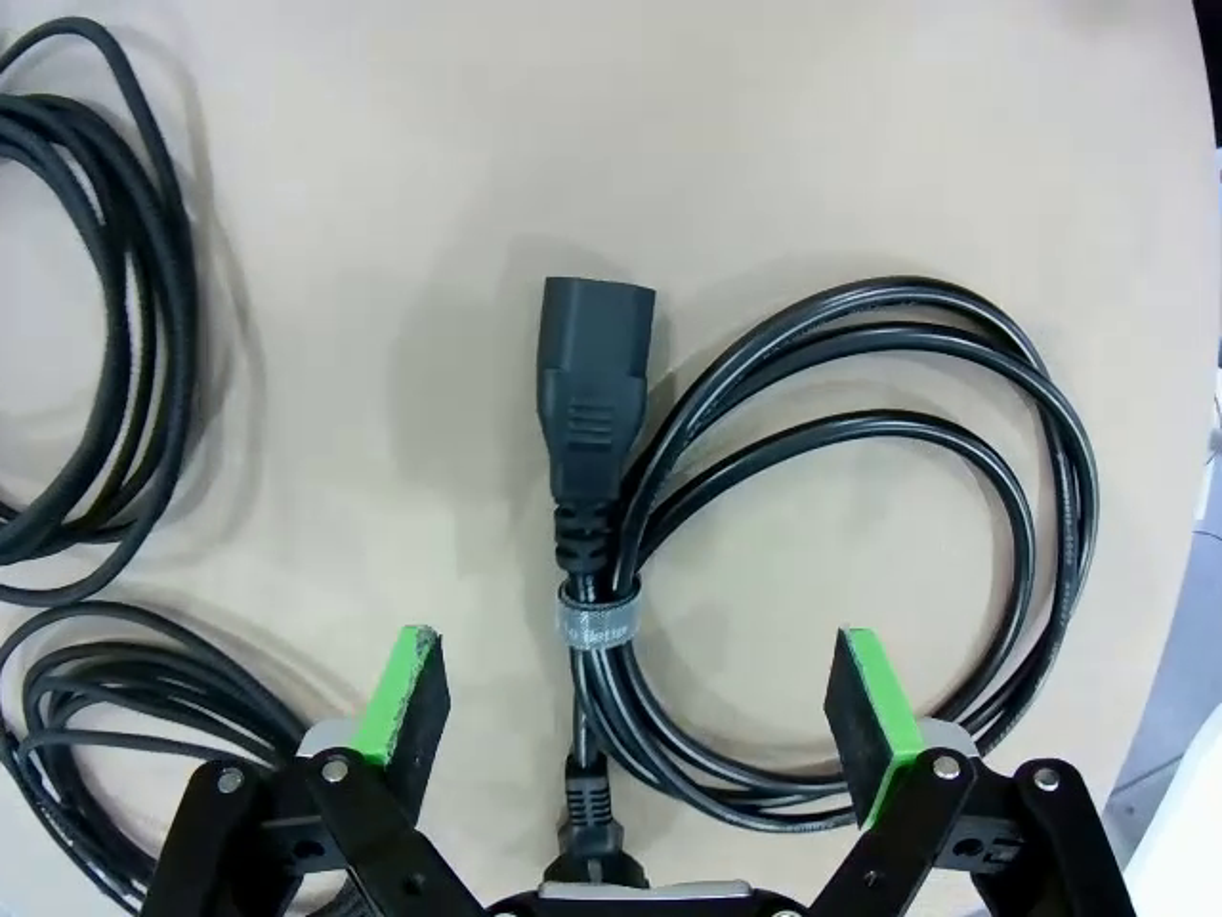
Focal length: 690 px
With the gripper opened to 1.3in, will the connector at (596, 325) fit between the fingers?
yes

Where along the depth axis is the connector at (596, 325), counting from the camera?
0.132m

